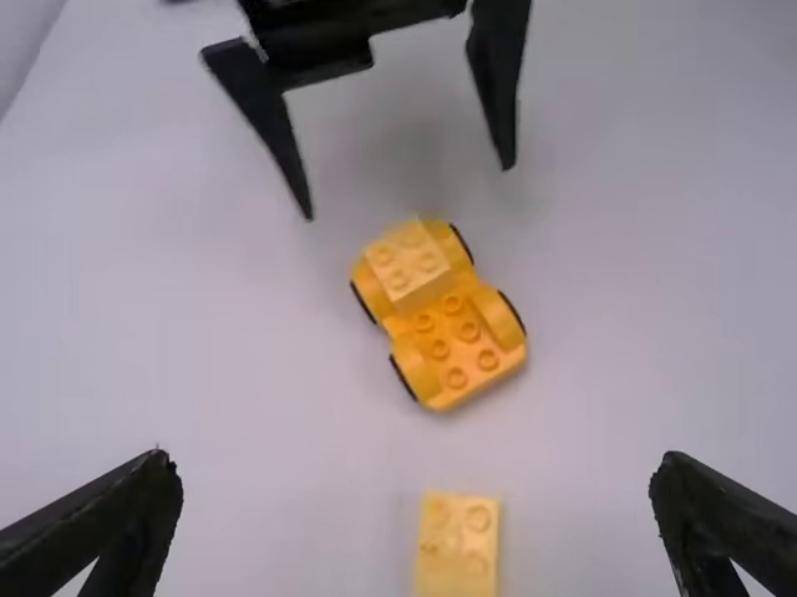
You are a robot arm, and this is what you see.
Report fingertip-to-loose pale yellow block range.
11.6 centimeters.

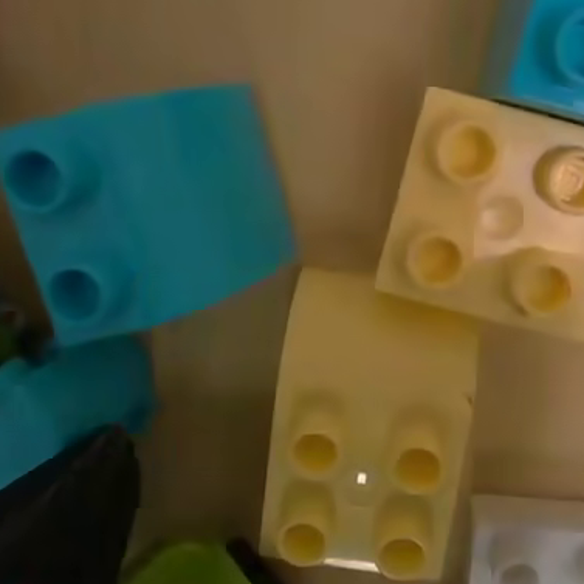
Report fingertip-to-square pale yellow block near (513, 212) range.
4.5 centimeters.

